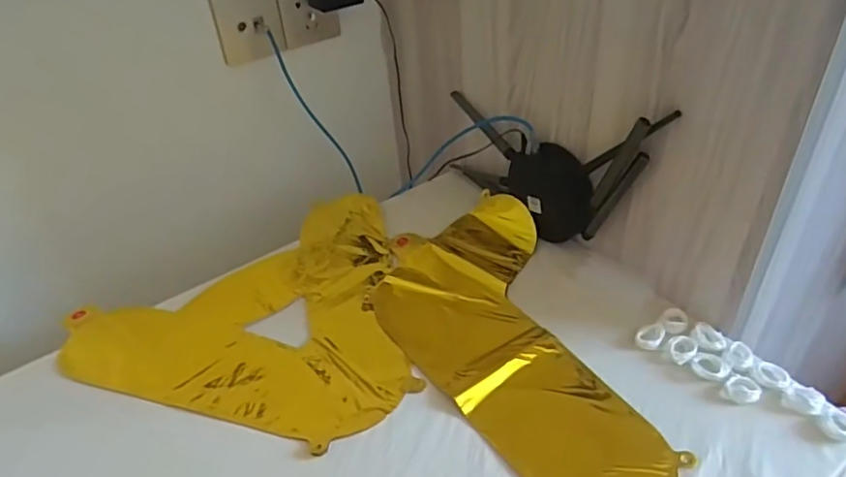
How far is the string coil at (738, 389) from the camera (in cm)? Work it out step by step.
Endpoints: (723, 383), (760, 397)
True size ≈ 3.5 cm
Apparent size = √((760 - 723)² + (397 - 383)²) = 40 px
Focal length ≈ 570 px
Distance from the camera = focal length · true size / apparent size = 570 · 3.5 / 40 = 49.9 cm
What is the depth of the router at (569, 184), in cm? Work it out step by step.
Endpoints: (451, 95), (681, 115)
True size ≈ 27.2 cm
Apparent size = √((681 - 451)² + (115 - 95)²) = 231 px
Distance from the camera = focal length · true size / apparent size = 570 · 27.2 / 231 = 67.1 cm
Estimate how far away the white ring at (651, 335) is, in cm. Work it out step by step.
Endpoints: (634, 337), (664, 337)
True size ≈ 3.0 cm
Apparent size = 664 - 634 = 30 px
Distance from the camera = focal length · true size / apparent size = 570 · 3.0 / 30 = 57.0 cm
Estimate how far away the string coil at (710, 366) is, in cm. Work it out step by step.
Endpoints: (692, 359), (729, 374)
True size ≈ 3.7 cm
Apparent size = √((729 - 692)² + (374 - 359)²) = 40 px
Distance from the camera = focal length · true size / apparent size = 570 · 3.7 / 40 = 52.7 cm
